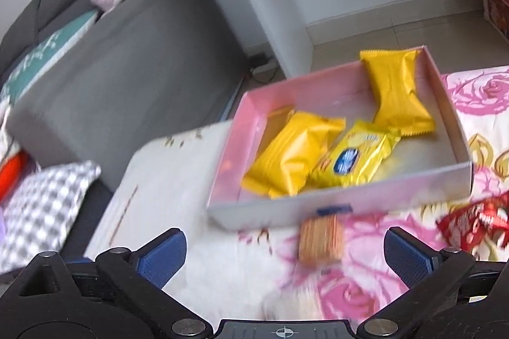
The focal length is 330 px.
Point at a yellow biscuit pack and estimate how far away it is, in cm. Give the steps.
Location: (281, 171)
Opposite edges: (273, 138), (314, 167)
Apparent span = sqrt((314 - 273)**2 + (167 - 138)**2) = 50 px
True span ~ 5.1 cm
Distance = focal length * true span / apparent span = 330 * 5.1 / 50 = 33.7 cm
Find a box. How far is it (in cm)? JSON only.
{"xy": [400, 186], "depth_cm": 25.3}
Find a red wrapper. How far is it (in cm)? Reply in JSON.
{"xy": [464, 228], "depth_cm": 21.6}
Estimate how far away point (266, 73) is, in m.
1.211
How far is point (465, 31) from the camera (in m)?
0.955
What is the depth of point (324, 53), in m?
1.175
